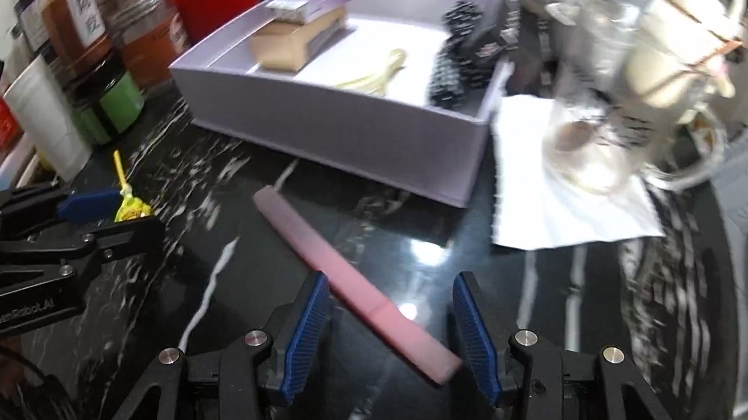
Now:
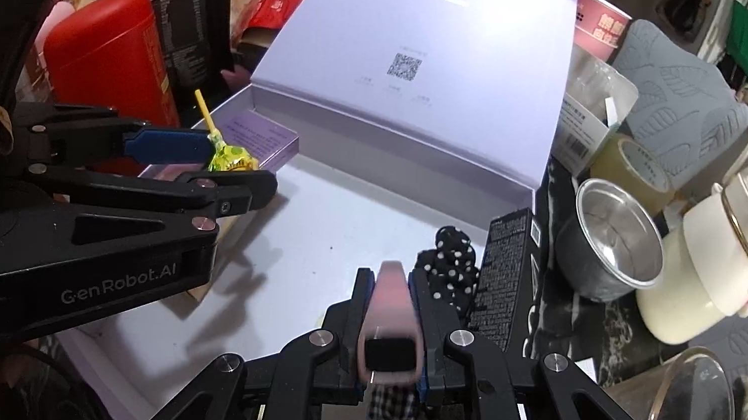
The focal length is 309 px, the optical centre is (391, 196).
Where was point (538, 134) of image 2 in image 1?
out of view
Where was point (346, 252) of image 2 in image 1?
[397, 44]
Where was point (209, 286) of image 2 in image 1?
[303, 67]
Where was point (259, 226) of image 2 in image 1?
[335, 40]
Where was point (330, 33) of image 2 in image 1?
out of view
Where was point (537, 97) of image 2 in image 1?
out of view
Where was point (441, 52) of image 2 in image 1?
out of view
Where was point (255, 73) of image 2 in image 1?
out of view
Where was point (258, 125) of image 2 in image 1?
out of view
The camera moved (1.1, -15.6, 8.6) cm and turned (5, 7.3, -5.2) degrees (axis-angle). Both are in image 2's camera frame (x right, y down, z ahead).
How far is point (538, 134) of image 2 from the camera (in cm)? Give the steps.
Same point in image 1: out of view, so can't triangulate
Depth by eye: about 18.2 cm
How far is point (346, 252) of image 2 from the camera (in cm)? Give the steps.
Same point in image 1: (397, 44)
Lens distortion: too large to triangulate
Depth by eye: about 19.3 cm
